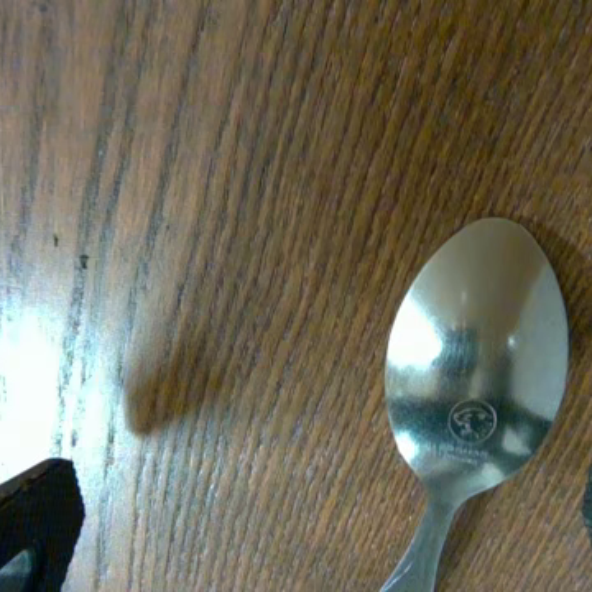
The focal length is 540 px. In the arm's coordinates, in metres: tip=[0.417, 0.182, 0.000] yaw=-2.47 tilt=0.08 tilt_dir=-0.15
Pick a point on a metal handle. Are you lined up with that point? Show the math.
Metal handle: pixel (428, 528)
Where the gripper would land: (334, 452)
Offset right in the picture ~ 0.017 m
Offset up in the picture ~ -0.003 m
Picture right, in the arm's axes = (cos(yaw), sin(yaw)) = (cos(-2.47), sin(-2.47)) = (-0.783, -0.622)
Picture up, in the arm's axes = (-sin(yaw), cos(yaw)) = (0.622, -0.783)
Move = offset right * picture right + offset up * picture up = 0.017 * (-0.783, -0.622) + (-0.003) * (0.622, -0.783) = (-0.015, -0.008) m
New position = tip + move = (0.417, 0.182) + (-0.015, -0.008) = (0.402, 0.174) m
Length of the move = sqrt((-0.015)**2 + (-0.008)**2) = 0.017 m
Lined up (within 0.02 m)? 0.017 < 0.02, so yes
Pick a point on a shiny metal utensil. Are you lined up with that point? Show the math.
Shiny metal utensil: pixel (479, 334)
Where the gripper would land: (334, 452)
Offset right in the picture ~ 0.022 m
Offset up in the picture ~ 0.031 m
Picture right, in the arm's axes = (cos(yaw), sin(yaw)) = (cos(-2.47), sin(-2.47)) = (-0.783, -0.622)
Picture up, in the arm's axes = (-sin(yaw), cos(yaw)) = (0.622, -0.783)
Move = offset right * picture right + offset up * picture up = 0.022 * (-0.783, -0.622) + 0.031 * (0.622, -0.783) = (0.002, -0.038) m
New position = tip + move = (0.417, 0.182) + (0.002, -0.038) = (0.419, 0.144) m
Length of the move = sqrt(0.002**2 + (-0.038)**2) = 0.038 m
Lined up (within 0.02 m)? 0.038 >= 0.02, so no
